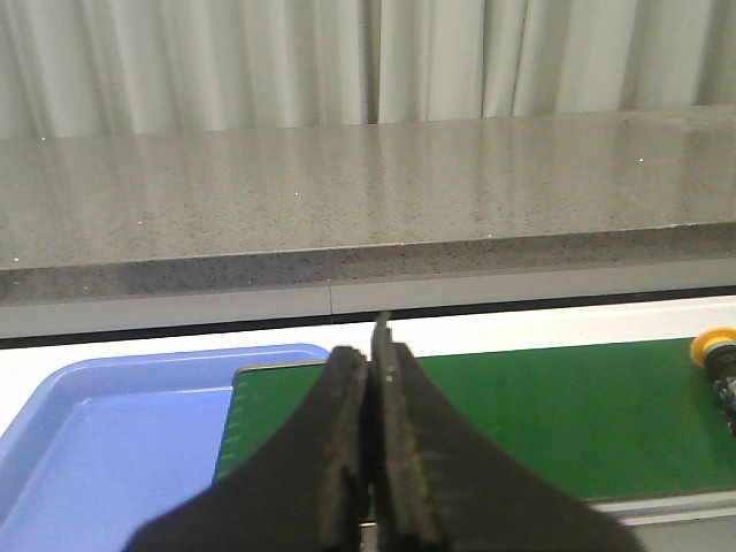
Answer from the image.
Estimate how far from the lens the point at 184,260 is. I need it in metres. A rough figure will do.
roughly 0.59 metres
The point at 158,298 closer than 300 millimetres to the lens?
nope
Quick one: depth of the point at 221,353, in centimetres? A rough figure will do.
roughly 54 centimetres
